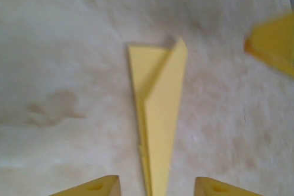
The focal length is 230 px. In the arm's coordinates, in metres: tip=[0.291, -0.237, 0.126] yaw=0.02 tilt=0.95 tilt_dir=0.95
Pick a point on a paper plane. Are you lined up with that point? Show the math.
Paper plane: pixel (160, 119)
Spot straight below the gripper: (61, 175)
Offset right in the image ~ 0.084 m
Offset up in the image ~ 0.052 m
Image right, in the arm's axes = (cos(yaw), sin(yaw)) = (cos(0.02), sin(0.02)) = (1.000, 0.020)
Image up, in the arm's axes = (-sin(yaw), cos(yaw)) = (-0.020, 1.000)
Move = offset right * image right + offset up * image up = 0.084 * (1.000, 0.020) + 0.052 * (-0.020, 1.000) = (0.083, 0.054) m
Goal = tip + move = (0.291, -0.237) + (0.083, 0.054) = (0.374, -0.183) m
Length of the move = sqrt(0.083**2 + 0.054**2) = 0.099 m
Lined up (within 0.02 m)? 0.099 >= 0.02, so no
